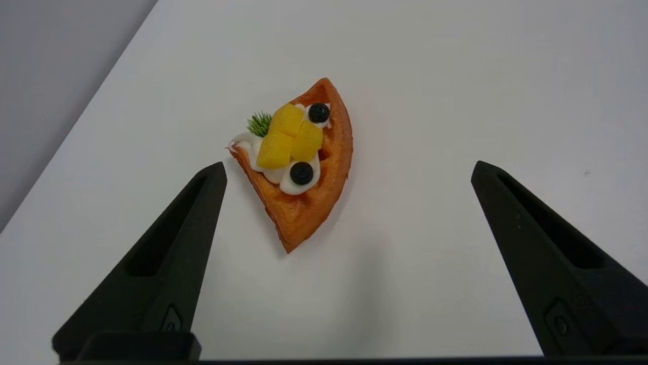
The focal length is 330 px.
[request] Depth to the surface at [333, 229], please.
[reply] 224 millimetres
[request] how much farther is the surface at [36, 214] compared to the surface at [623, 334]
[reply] 207 millimetres
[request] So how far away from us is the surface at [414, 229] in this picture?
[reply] 215 millimetres
